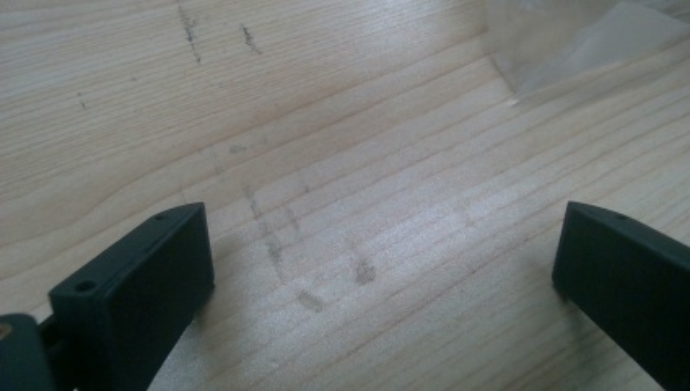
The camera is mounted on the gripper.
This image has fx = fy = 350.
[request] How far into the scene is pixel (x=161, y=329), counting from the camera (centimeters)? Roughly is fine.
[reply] Around 7 centimeters.
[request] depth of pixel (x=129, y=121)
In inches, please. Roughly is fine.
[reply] Somewhere near 5 inches.
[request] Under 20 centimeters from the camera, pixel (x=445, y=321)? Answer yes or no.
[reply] Yes.
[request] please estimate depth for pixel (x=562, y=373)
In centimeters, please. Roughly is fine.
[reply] 10 centimeters or so.
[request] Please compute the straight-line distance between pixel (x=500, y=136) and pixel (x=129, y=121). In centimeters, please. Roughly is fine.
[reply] Looks like 14 centimeters.
